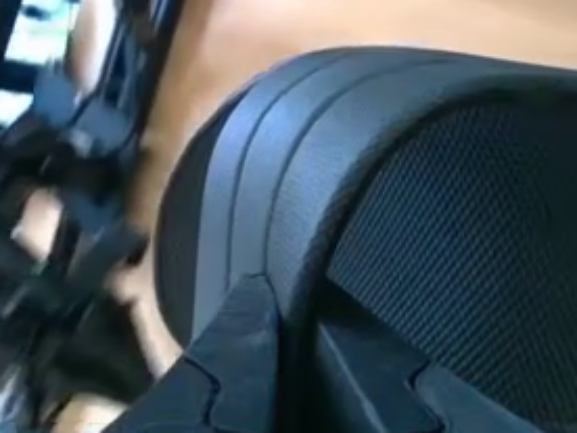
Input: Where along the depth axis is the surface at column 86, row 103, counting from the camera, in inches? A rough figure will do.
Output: I'd estimate 26 inches.
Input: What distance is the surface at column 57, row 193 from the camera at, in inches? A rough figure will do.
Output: Roughly 25 inches from the viewpoint.
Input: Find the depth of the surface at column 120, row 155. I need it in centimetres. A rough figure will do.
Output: Depth: 65 centimetres.
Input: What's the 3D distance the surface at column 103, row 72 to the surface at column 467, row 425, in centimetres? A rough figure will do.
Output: Best guess: 69 centimetres.
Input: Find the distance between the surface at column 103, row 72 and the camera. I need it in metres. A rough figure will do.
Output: The camera is 0.69 metres from the surface at column 103, row 72.
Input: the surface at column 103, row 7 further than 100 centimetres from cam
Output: No
